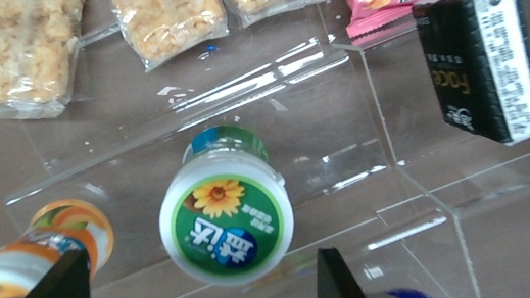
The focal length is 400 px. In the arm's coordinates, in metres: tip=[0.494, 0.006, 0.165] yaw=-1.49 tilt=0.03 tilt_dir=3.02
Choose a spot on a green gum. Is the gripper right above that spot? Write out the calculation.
Green gum: at (227, 219)
Going straight down, the gripper lands at: (207, 247)
Offset right in the picture ≈ 0.008 m
Offset up in the picture ≈ 0.011 m
Picture right, in the arm's axes = (cos(yaw), sin(yaw)) = (cos(-1.49), sin(-1.49)) = (0.081, -0.997)
Picture up, in the arm's axes = (-sin(yaw), cos(yaw)) = (0.997, 0.081)
Move = offset right · picture right + offset up · picture up = 0.008 · (0.081, -0.997) + 0.011 · (0.997, 0.081) = (0.012, -0.007) m
Goal = tip + move = (0.494, 0.006) + (0.012, -0.007) = (0.506, -0.001) m
Length of the move = √(0.012² + (-0.007)²) = 0.014 m
Lined up (within 0.02 m)? 0.014 < 0.02, so yes
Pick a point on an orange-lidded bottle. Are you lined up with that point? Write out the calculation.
Orange-lidded bottle: at (28, 265)
Going straight down, the gripper lands at: (207, 247)
Offset right in the picture ≈ -0.078 m
Offset up in the picture ≈ -0.011 m
Picture right, in the arm's axes = (cos(yaw), sin(yaw)) = (cos(-1.49), sin(-1.49)) = (0.081, -0.997)
Picture up, in the arm's axes = (-sin(yaw), cos(yaw)) = (0.997, 0.081)
Move = offset right · picture right + offset up · picture up = -0.078 · (0.081, -0.997) + (-0.011) · (0.997, 0.081) = (-0.017, 0.077) m
Goal = tip + move = (0.494, 0.006) + (-0.017, 0.077) = (0.477, 0.083) m
Length of the move = √((-0.017)² + 0.077²) = 0.079 m
Lined up (within 0.02 m)? 0.079 ≥ 0.02, so no
